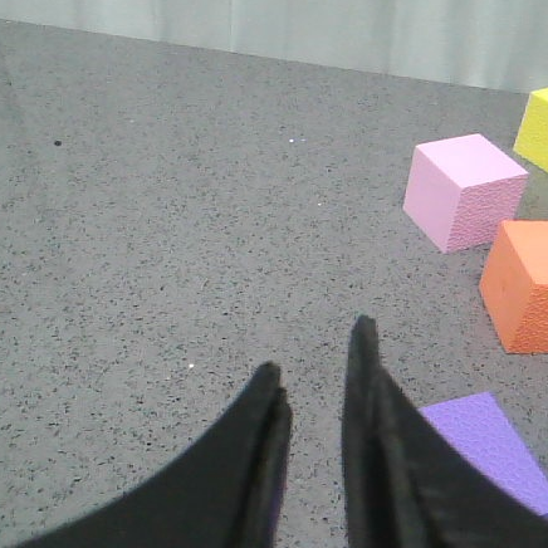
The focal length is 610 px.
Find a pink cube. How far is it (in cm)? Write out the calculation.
Location: (466, 186)
Edge pixels: (422, 229), (495, 146)
Size in the image = sqrt((495 - 422)**2 + (229 - 146)**2) = 111 px
Real size ~ 8.3 cm
Distance from the camera = focal length * real size / size in the image = 610 * 8.3 / 111 = 45.6 cm
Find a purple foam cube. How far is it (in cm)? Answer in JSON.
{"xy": [471, 422], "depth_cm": 27.6}
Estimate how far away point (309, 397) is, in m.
0.352
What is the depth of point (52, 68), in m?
0.649
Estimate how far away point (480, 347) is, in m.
0.393
